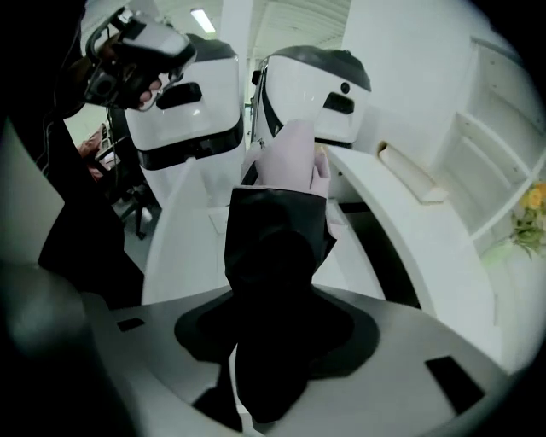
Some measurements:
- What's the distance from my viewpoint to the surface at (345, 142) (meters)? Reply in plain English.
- From the lens, the surface at (345, 142) is about 0.651 m away.
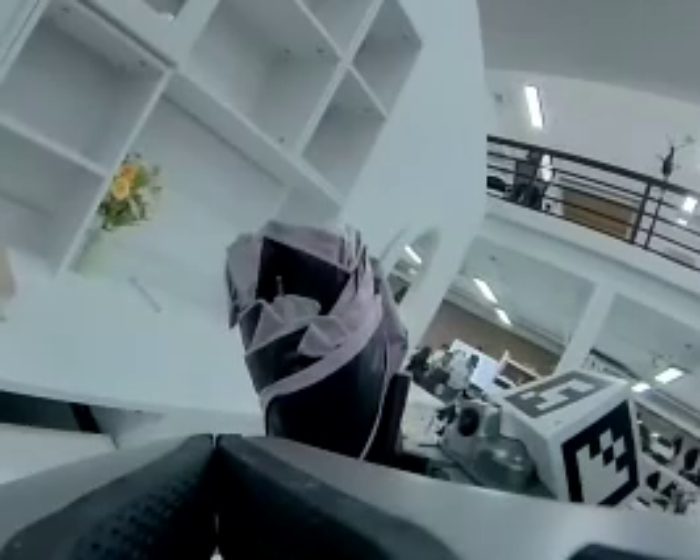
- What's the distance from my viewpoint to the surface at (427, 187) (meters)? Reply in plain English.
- From the lens, the surface at (427, 187) is about 2.285 m away.
